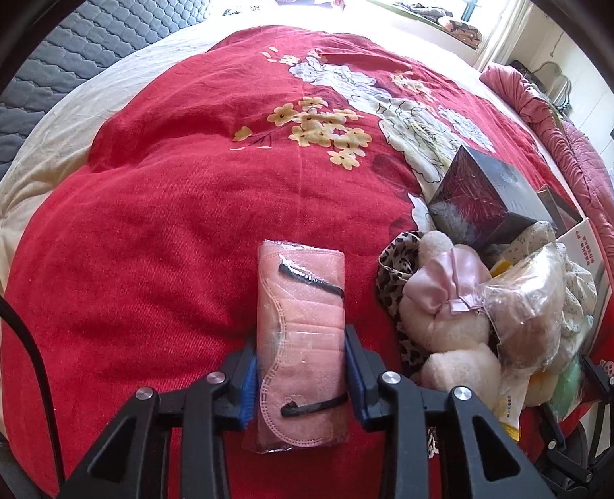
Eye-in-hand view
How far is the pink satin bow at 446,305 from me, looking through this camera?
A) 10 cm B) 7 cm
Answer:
A
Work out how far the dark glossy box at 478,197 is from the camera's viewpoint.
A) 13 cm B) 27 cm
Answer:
A
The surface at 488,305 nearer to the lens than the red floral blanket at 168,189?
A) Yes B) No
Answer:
A
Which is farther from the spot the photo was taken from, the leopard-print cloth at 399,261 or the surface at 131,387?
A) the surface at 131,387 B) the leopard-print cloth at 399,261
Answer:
B
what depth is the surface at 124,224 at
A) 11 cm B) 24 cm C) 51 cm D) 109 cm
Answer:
A
